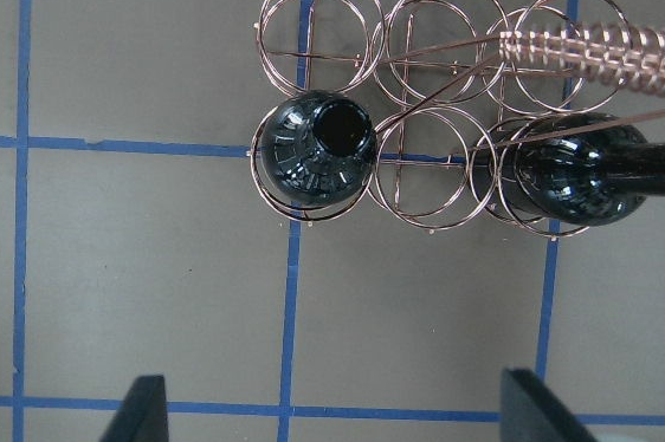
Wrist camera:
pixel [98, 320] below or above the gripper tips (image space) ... above
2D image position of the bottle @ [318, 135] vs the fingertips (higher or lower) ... higher
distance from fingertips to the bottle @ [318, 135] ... 11 cm
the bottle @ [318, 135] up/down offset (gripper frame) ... up 7 cm
